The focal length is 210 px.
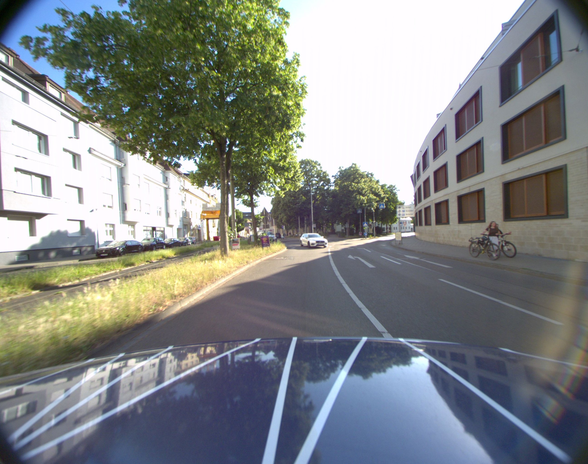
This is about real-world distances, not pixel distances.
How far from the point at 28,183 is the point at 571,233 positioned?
30.4 m

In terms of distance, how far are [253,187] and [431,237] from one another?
1867cm

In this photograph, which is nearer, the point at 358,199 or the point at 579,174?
the point at 579,174

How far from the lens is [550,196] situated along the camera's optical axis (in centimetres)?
870

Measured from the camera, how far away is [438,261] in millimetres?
10813

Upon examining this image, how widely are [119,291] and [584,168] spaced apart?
15739 millimetres

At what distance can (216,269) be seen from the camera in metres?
7.79

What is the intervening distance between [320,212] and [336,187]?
810cm

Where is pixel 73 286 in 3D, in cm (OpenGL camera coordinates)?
(-821, -191, -764)

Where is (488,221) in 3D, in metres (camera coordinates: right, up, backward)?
(11.25, 0.77, -12.03)

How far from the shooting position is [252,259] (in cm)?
1158

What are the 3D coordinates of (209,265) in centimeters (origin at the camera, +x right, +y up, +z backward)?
(-405, -147, -974)

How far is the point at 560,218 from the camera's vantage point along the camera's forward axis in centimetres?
836

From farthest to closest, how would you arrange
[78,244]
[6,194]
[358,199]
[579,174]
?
[358,199] > [78,244] > [6,194] > [579,174]

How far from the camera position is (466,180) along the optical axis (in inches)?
567

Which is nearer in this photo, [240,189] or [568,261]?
[568,261]

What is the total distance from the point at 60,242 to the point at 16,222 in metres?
3.23

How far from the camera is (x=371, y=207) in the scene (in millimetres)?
44115

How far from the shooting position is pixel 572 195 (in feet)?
25.2

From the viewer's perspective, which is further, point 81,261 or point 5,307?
point 81,261

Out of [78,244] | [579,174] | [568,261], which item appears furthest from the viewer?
[78,244]

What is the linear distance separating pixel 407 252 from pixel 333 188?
3621cm

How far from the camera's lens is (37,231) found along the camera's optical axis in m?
15.7
